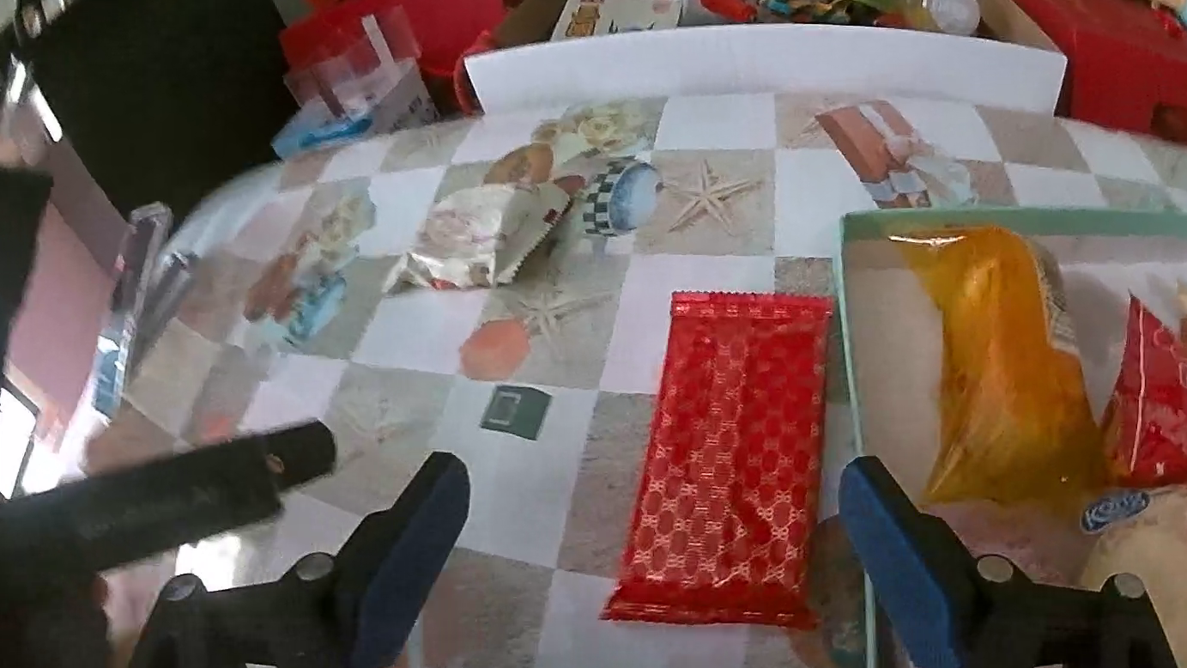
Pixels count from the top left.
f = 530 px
**Does the flat red snack pack measure more than 2cm in width? Reply YES or NO.**
YES

**From the camera's view, does the yellow bag at [1005, 372] sit to the right or to the left of the white board at [760, 63]?**
right

**The white board at [760, 63] is the goal; which way does the yellow bag at [1005, 372] move relative to the camera: farther or closer?**
farther

**Direction check: does moving the flat red snack pack to the yellow bag at [1005, 372] mean going left or right in the image?**
right

**Imagine the robot picked up the flat red snack pack and placed it at the white board at [760, 63]. Would it have moved the object closer to the camera or farther from the camera?**
farther

